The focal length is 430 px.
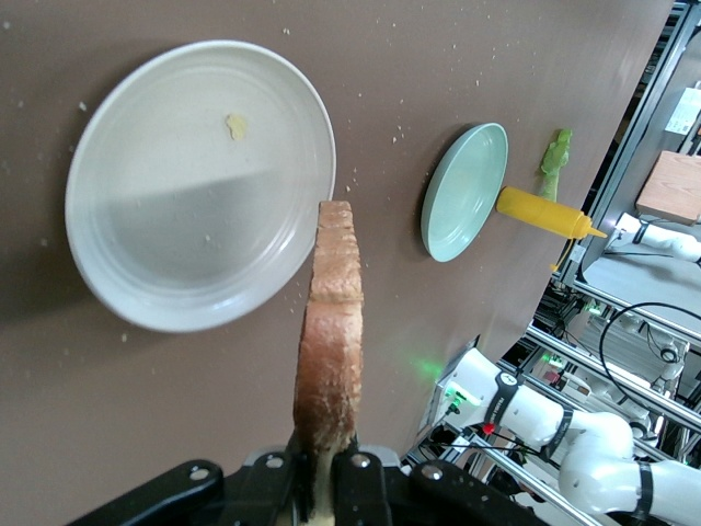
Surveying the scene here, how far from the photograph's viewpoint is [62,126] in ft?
0.725

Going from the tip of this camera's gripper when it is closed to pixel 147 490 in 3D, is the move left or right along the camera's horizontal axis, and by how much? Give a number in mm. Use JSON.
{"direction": "left", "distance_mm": 40}

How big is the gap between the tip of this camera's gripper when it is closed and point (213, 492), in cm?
6.3

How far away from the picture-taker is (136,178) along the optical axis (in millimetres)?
254

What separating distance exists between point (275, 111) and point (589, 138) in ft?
3.522

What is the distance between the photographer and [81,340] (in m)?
0.279

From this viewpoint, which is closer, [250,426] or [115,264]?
[115,264]

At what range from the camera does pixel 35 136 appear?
214mm

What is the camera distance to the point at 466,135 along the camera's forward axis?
0.534 metres

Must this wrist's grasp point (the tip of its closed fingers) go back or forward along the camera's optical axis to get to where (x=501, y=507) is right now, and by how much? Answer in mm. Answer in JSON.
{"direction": "back", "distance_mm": 69}

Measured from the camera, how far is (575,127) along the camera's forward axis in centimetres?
96.2

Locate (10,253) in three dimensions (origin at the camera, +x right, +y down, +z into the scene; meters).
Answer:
(-0.185, -0.008, 0.227)

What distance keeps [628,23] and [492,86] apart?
1.999 ft

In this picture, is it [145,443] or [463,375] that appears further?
[463,375]

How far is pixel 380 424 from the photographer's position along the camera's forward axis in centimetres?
81.9

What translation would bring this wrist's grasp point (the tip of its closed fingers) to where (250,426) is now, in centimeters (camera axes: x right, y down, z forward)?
(-10.6, 11.7, 31.1)

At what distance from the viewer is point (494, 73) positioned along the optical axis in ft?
1.813

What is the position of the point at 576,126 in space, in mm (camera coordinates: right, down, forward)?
(510, -323, 966)

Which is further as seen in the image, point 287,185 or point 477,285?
point 477,285

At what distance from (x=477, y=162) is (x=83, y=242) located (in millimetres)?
516

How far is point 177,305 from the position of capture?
31.2 centimetres

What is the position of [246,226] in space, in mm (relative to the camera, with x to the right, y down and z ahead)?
(-83, -32, 330)

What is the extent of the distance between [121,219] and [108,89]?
0.074 meters

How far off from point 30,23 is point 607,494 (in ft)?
3.620

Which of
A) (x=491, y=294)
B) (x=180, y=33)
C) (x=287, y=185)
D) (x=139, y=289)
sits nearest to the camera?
(x=180, y=33)

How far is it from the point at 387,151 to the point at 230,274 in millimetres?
213

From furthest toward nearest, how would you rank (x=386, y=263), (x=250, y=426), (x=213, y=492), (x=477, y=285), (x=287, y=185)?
(x=477, y=285) > (x=386, y=263) > (x=250, y=426) > (x=287, y=185) > (x=213, y=492)
